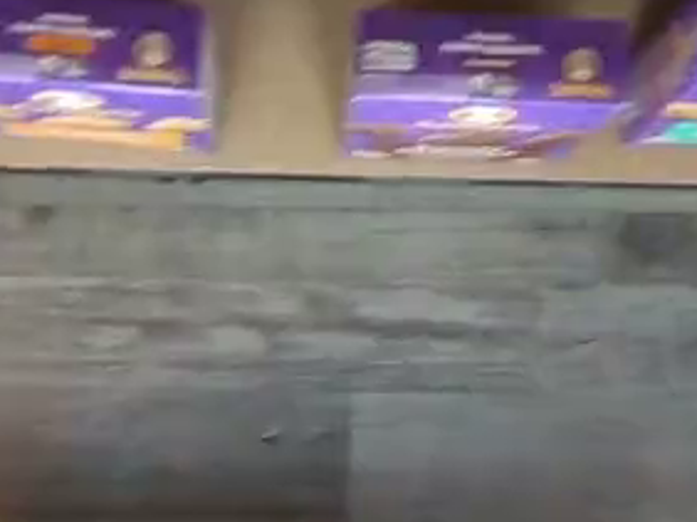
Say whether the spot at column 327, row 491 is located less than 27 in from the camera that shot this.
no
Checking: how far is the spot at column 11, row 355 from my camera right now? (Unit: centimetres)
Close to 100.4 cm.
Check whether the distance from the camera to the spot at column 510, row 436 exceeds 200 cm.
no
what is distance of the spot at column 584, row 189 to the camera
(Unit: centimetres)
Close to 102.3 cm.
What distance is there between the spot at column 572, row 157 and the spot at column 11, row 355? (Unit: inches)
About 15.6 in, straight-line.
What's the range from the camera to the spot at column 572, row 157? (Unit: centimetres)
Its depth is about 95.9 cm.
